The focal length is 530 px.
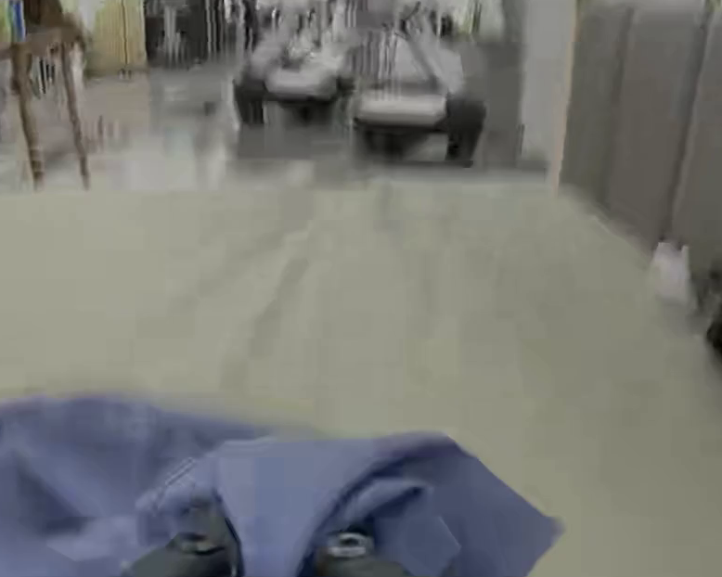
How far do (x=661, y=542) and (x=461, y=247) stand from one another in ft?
1.64

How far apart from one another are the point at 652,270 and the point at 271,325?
0.55 metres

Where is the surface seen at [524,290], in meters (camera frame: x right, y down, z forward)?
(0.201, 0.003, 0.631)

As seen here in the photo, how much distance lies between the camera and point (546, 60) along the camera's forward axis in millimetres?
2635

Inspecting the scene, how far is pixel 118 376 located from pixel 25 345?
0.12 meters

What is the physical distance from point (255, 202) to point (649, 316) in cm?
61.5

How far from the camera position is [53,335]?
0.46 m

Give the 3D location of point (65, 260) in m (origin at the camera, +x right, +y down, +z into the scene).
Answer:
(-0.378, -0.036, 0.607)

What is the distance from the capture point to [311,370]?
0.46 meters

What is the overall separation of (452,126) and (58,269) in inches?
95.05

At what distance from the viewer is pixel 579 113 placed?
86.2 cm

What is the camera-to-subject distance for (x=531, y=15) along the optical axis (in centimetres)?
260.8

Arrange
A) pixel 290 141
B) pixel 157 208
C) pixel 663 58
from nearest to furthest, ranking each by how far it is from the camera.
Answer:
pixel 663 58 → pixel 157 208 → pixel 290 141

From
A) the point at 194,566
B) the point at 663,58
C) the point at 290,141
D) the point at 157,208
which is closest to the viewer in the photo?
the point at 194,566

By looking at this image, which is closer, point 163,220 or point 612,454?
point 612,454

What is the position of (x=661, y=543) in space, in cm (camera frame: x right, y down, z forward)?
(21.5, 17.5, 30.8)

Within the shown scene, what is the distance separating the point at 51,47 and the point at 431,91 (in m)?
1.94

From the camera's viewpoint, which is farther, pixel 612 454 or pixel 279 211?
pixel 279 211

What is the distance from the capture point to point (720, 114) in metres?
0.54

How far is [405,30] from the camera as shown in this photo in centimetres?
258.9

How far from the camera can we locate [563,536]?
0.32 meters

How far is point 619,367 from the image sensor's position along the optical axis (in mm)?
496

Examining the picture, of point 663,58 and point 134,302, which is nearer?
point 134,302
